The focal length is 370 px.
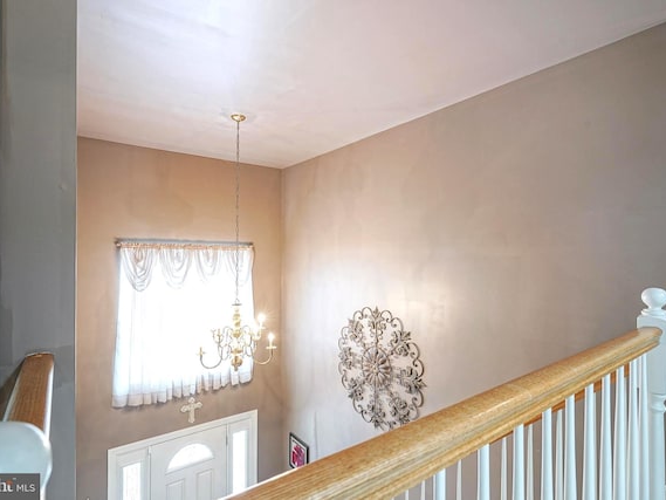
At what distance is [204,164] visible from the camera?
4535mm

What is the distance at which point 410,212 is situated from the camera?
334 cm

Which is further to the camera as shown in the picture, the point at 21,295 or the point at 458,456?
the point at 21,295

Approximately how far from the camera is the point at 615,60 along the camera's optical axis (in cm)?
211

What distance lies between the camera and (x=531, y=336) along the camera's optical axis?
96.4 inches

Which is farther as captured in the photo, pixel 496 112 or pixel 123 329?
pixel 123 329

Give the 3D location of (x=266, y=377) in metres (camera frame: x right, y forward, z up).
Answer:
(-0.89, 5.00, -1.70)

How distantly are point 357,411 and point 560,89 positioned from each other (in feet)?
10.7

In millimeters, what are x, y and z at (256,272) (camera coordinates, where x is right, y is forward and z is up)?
(-999, 4936, -293)

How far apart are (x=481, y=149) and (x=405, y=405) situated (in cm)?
224

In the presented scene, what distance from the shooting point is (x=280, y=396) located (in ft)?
16.8

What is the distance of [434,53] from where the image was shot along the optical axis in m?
2.27

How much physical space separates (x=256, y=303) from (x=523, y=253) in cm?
341

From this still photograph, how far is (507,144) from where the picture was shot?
261 cm

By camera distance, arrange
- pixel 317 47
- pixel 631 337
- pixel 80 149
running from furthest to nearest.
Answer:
pixel 80 149
pixel 317 47
pixel 631 337

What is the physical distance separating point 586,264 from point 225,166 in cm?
393

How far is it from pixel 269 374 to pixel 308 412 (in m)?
0.78

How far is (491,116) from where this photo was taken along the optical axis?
107 inches

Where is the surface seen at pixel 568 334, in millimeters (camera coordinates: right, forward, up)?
(1432, 2276, -513)

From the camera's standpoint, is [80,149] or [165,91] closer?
[165,91]

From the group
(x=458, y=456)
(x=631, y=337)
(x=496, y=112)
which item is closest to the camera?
(x=458, y=456)

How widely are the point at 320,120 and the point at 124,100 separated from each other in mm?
1587

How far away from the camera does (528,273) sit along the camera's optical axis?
2.48m
